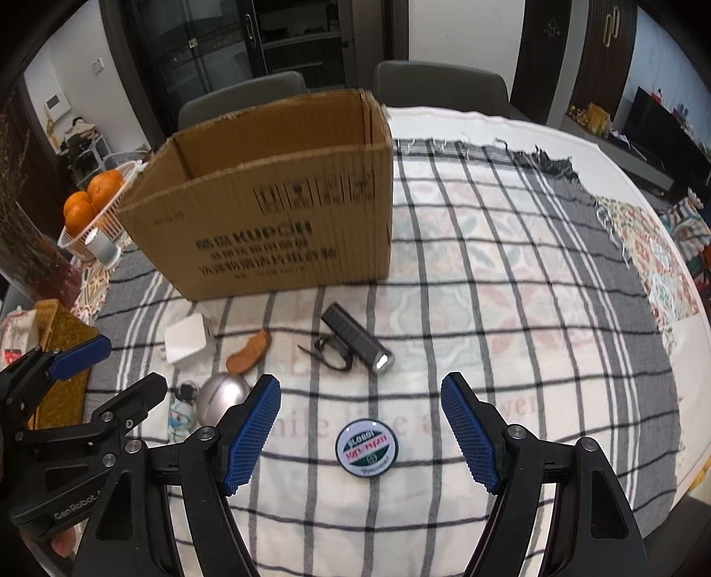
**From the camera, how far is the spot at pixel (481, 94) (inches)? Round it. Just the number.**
20

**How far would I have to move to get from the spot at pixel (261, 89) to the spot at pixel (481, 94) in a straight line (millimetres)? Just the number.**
553

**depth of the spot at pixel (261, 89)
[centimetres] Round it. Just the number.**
48

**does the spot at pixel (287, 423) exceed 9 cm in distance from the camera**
yes

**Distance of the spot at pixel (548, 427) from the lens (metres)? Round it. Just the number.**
0.19

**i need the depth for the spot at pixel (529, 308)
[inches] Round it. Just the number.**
10

